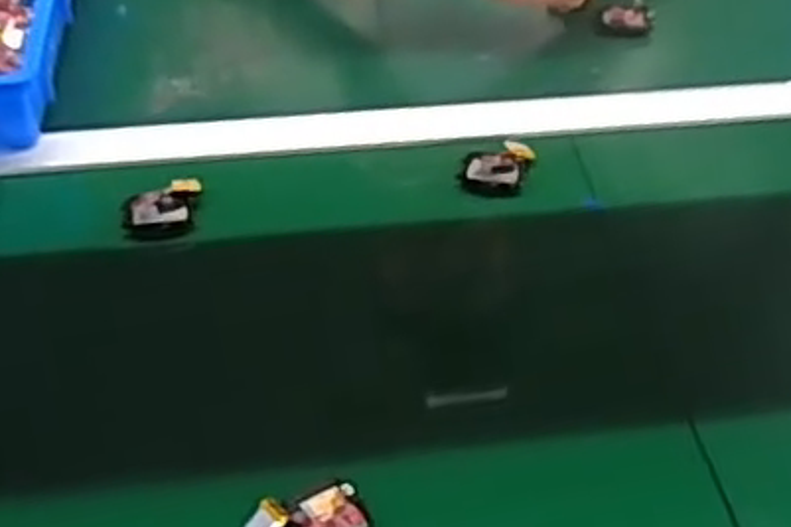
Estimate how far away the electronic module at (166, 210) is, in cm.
77.0
